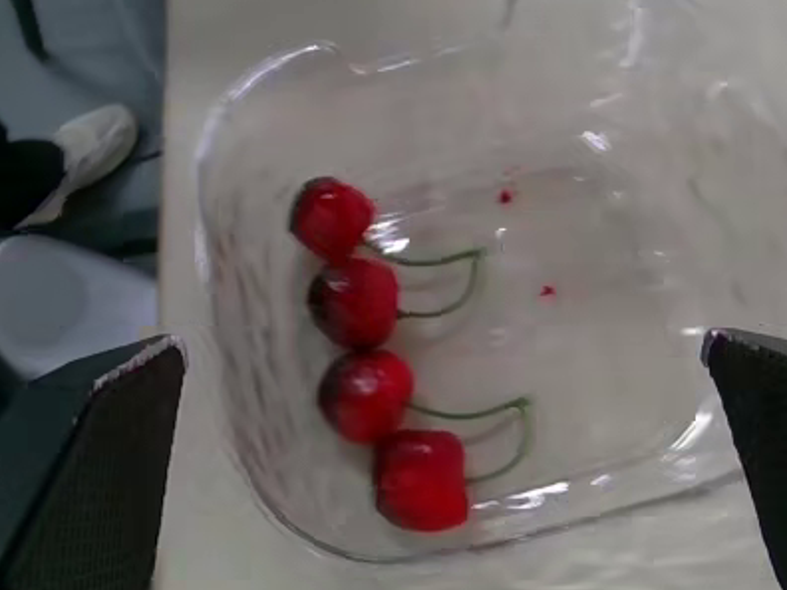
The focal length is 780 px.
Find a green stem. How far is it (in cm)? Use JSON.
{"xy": [521, 404], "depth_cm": 25.2}
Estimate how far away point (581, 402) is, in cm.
24.9
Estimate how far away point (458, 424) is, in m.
0.25
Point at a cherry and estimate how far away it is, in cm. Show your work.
Position in the image: (366, 388)
Endpoints: (318, 396), (410, 396)
Span in the image = 410 - 318 = 92 px
Actual span ≈ 2.9 cm
Distance from the camera = focal length × actual span / span in the image = 780 × 2.9 / 92 = 24.6 cm
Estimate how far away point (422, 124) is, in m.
0.29
